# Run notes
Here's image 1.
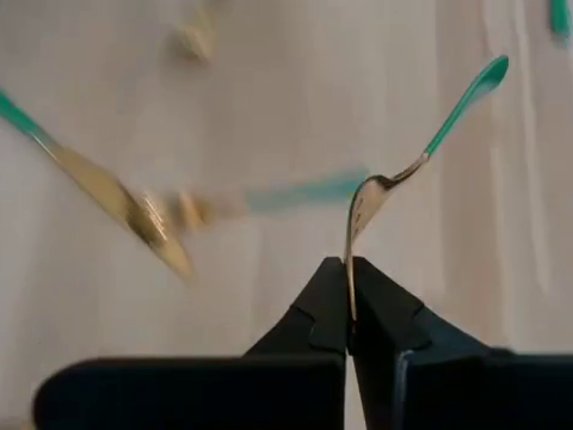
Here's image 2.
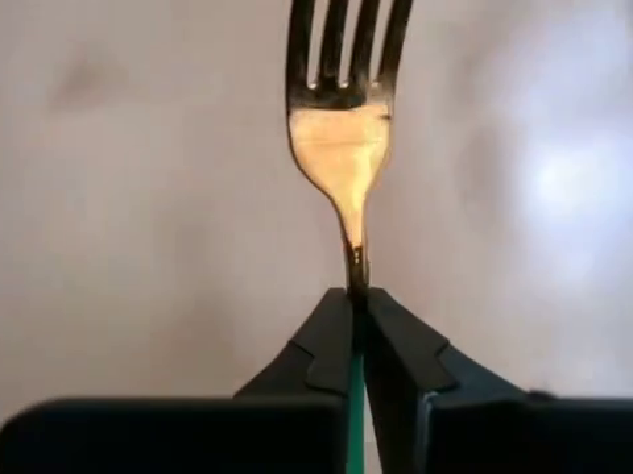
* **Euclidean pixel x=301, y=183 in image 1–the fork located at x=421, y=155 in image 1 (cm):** 10.4
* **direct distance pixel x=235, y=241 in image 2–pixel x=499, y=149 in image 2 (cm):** 16.9
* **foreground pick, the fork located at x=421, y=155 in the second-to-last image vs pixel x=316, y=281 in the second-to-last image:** pixel x=316, y=281 in the second-to-last image
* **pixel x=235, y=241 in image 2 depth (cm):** 16.9
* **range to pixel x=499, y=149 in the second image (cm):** 24.9
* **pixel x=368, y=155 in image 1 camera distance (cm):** 30.5
